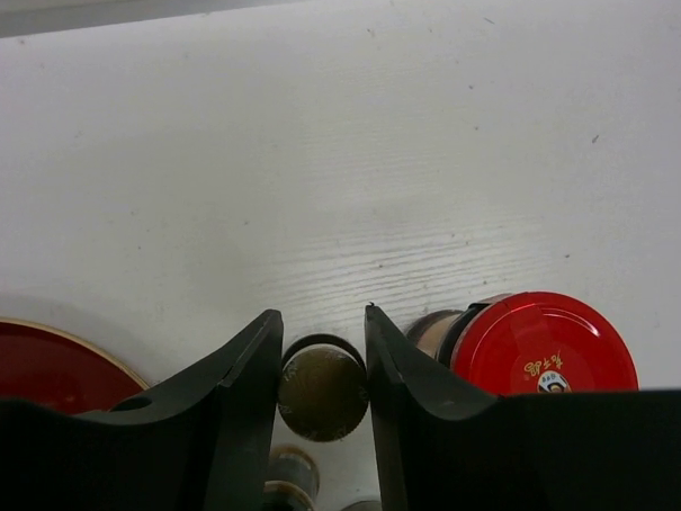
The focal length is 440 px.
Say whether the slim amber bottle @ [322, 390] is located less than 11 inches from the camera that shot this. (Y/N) Y.
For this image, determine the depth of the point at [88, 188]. 29.4 centimetres.
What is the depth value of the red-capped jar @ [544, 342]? 15.5 centimetres.
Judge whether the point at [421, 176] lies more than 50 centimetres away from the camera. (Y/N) N.
